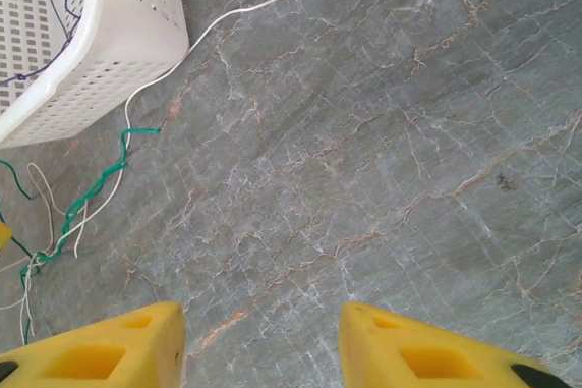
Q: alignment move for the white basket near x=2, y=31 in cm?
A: 26.6 cm left, 2.4 cm up
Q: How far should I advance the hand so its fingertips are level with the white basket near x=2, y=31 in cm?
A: 35.9 cm
